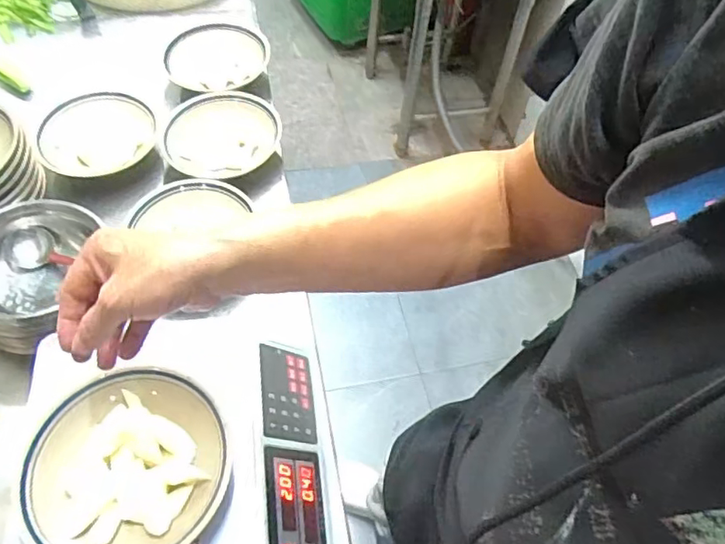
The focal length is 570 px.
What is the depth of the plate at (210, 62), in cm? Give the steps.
Edge pixels: (163, 61), (270, 51)
Real size: about 19.8 cm
Size in pixels = sqrt((270 - 163)^2 + (61 - 51)^2) = 107 px
Depth = focal length * real size / size in pixels = 570 * 19.8 / 107 = 105.5 cm
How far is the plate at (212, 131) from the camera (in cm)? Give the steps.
Edge pixels: (160, 136), (282, 135)
Real size: about 20.3 cm
Size in pixels = sqrt((282 - 160)^2 + (136 - 135)^2) = 122 px
Depth = focal length * real size / size in pixels = 570 * 20.3 / 122 = 94.8 cm
